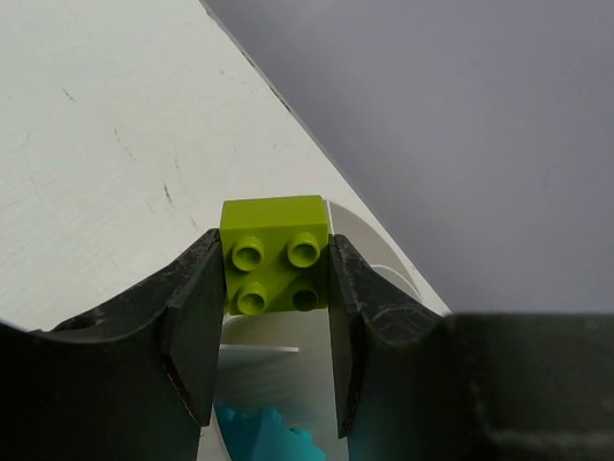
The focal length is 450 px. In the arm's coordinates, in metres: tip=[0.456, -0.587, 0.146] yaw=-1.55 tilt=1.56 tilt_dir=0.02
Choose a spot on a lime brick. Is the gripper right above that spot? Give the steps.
Lime brick: pixel (275, 236)
Spot straight below the gripper: (278, 243)
Error right in the picture: about -0.010 m
Error up in the picture: about -0.008 m
Picture right, in the arm's axes = (cos(yaw), sin(yaw)) = (cos(-1.55), sin(-1.55)) = (0.021, -1.000)
Picture up, in the arm's axes = (-sin(yaw), cos(yaw)) = (1.000, 0.021)
Move = error right * picture right + error up * picture up = -0.010 * (0.021, -1.000) + (-0.008) * (1.000, 0.021) = (-0.008, 0.010) m
New position = tip + move = (0.456, -0.587) + (-0.008, 0.010) = (0.448, -0.577) m
Length of the move = sqrt((-0.008)^2 + 0.010^2) = 0.013 m
Lined up (within 0.02 m)? 0.013 < 0.02, so yes
